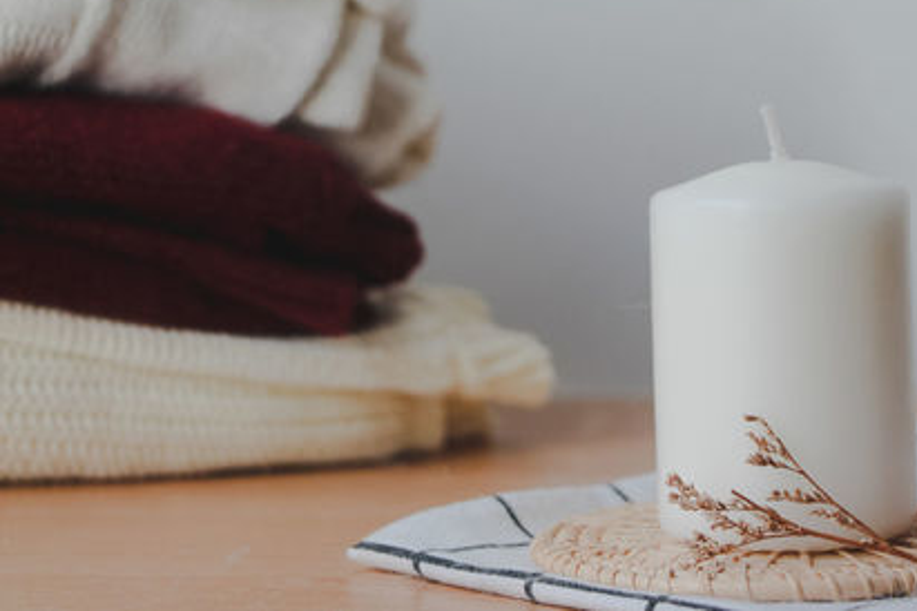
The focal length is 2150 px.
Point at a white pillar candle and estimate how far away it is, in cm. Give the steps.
Position in the image: (782, 346)
Edges: (768, 110), (799, 547)
Size in the image = sqrt((799 - 768)**2 + (547 - 110)**2) = 438 px
Actual size ~ 11.5 cm
Depth = focal length * actual size / size in the image = 2150 * 11.5 / 438 = 56.4 cm
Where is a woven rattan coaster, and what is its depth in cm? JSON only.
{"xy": [782, 571], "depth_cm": 53.6}
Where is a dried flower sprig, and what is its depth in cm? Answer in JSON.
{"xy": [768, 516], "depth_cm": 55.6}
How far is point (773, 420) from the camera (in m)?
0.563
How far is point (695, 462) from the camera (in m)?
0.576
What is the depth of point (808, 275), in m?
0.558
